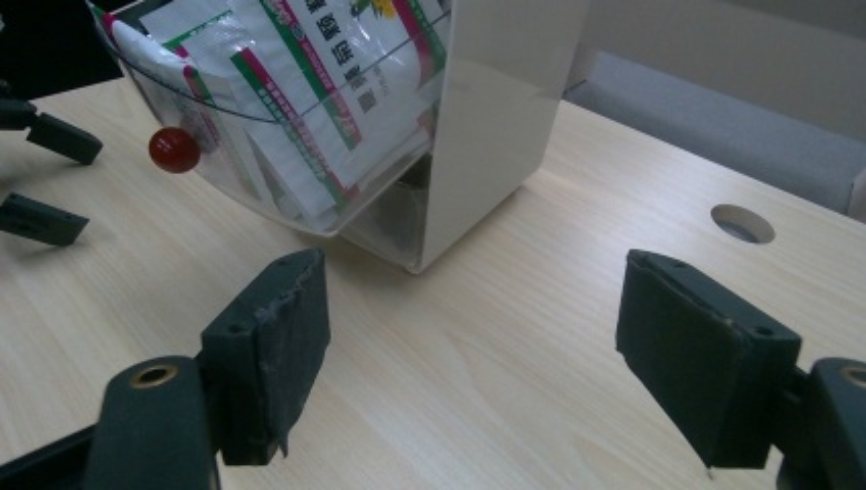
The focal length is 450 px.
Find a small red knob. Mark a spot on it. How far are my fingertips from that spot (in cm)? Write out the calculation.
Where the fingertips would meet: at (467, 270), depth ≈ 11.2 cm
Small red knob: at (176, 154), depth ≈ 16.5 cm
Forward = object depth - fingertip depth = 16.5 - 11.2 = 5.3 cm
Right of the fingertips ≈ -10.4 cm
Down from the fingertips ≈ -4.0 cm
Total distance = √(forward² + right² + down²) = √(5.3² + (-10.4)² + (-4.0)²) = 12.3 cm
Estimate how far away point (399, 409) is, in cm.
22.5
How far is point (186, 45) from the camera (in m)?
0.137
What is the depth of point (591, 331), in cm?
27.0
